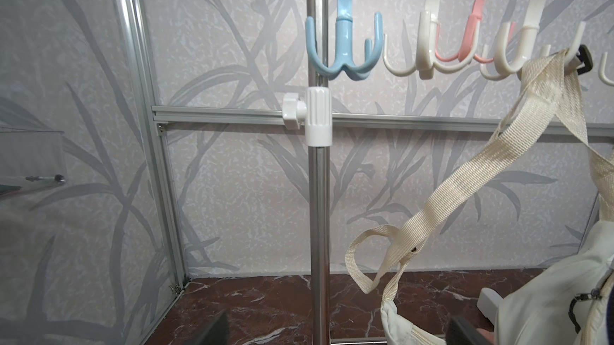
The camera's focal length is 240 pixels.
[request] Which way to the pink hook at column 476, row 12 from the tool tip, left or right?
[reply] right
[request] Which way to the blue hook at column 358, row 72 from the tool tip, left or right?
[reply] right
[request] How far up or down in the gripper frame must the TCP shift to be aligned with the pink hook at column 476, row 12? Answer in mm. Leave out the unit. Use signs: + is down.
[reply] -130
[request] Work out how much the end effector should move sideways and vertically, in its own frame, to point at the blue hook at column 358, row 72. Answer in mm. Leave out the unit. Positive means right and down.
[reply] (19, -83)
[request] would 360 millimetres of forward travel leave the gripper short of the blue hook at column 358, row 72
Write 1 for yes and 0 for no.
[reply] 0
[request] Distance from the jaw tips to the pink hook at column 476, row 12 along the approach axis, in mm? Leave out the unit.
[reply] 204
